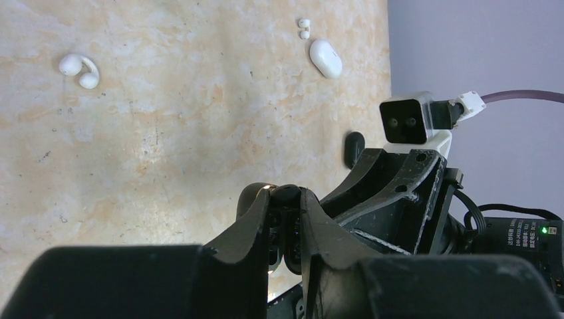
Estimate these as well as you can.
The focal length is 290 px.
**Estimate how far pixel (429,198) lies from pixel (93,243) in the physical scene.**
It comes to 273 mm.

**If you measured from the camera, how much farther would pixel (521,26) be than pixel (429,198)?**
Estimated 288 mm.

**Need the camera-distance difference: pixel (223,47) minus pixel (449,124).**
That's about 89 mm.

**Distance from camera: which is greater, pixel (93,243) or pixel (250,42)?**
Looks like pixel (250,42).

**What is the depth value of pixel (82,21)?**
Around 233 mm.

